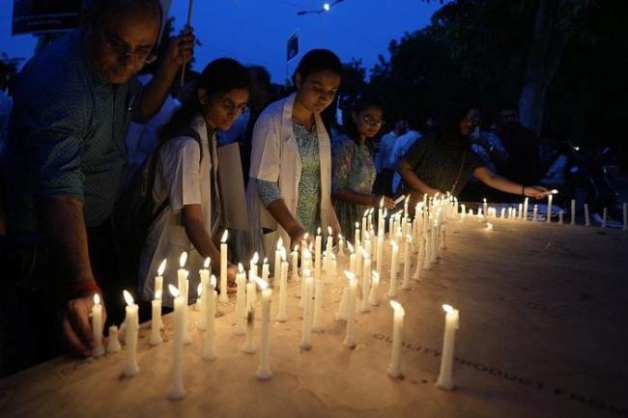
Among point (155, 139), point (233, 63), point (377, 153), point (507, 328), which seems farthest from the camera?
point (377, 153)

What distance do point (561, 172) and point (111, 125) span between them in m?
9.40

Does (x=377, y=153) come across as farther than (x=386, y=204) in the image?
Yes

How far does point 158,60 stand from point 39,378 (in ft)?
11.2

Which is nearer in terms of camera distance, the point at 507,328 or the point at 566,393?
the point at 566,393

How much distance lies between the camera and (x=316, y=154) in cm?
352

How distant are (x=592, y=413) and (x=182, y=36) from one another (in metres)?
2.70

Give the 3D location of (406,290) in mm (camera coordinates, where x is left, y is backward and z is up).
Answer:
(-451, -2381, -396)

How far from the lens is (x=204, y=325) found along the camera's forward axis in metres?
1.78

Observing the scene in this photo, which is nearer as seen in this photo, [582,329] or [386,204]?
[582,329]

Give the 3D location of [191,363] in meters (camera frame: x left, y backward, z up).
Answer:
(0.38, -1.51, -0.48)

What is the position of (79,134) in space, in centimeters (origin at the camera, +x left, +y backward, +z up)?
(92, -191, 29)

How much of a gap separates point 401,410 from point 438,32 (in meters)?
15.1

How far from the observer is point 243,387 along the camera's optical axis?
137cm

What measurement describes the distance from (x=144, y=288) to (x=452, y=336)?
70.1 inches

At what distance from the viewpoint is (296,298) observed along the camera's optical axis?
7.13 feet

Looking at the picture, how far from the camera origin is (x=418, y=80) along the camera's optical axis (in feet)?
98.5

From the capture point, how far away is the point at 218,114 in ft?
9.04

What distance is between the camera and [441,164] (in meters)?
5.07

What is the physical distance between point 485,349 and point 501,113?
583 cm

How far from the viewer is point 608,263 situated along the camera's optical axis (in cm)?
315

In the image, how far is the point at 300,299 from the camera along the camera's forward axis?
213 cm

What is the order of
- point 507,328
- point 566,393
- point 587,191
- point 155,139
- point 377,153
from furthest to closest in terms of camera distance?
1. point 377,153
2. point 587,191
3. point 155,139
4. point 507,328
5. point 566,393
